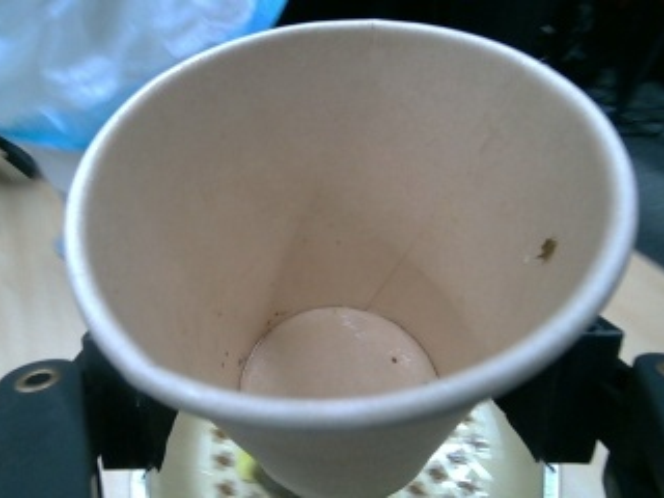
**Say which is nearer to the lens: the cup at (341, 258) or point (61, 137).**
the cup at (341, 258)

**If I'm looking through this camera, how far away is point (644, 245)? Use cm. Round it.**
~135 cm

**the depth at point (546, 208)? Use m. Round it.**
~0.08 m

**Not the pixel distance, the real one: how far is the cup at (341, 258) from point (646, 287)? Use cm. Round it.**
~35 cm

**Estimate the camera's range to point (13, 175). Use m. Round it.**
~0.46 m

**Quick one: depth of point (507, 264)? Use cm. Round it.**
~9 cm

